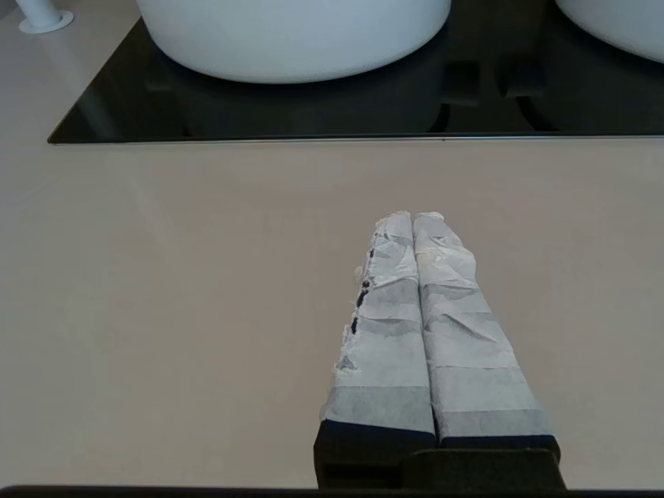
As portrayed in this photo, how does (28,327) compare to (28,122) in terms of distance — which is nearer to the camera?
(28,327)

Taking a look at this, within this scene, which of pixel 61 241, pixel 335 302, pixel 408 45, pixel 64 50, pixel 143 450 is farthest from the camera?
pixel 64 50

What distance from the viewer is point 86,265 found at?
0.309 meters

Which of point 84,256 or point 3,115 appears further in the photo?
point 3,115

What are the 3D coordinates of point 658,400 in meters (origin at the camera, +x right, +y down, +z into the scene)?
(0.166, 0.077, 0.211)

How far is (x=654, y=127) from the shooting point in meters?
0.338

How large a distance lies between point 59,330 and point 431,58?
37.6 cm

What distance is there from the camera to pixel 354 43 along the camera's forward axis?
385 mm

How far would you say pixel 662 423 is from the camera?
0.204m

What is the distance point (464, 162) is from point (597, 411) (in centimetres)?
19.4

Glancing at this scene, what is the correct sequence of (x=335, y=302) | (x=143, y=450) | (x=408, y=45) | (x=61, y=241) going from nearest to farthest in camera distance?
(x=143, y=450), (x=335, y=302), (x=61, y=241), (x=408, y=45)

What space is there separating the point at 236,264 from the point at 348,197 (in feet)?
0.299

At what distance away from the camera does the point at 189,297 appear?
28.4 cm

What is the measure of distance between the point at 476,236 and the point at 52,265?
0.279 m

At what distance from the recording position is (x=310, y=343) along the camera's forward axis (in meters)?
0.254

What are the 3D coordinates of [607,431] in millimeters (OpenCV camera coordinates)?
(135, 90, 206)

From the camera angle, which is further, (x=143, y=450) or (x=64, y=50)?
(x=64, y=50)

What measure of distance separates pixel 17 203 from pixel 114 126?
0.318 ft

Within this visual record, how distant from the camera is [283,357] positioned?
0.251 m

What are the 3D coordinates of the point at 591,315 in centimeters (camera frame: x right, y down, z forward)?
(15.0, 3.8, 24.5)

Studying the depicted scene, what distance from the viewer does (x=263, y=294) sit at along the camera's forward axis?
27.8 cm

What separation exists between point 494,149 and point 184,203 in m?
0.236

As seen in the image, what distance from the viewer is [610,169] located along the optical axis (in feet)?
1.035
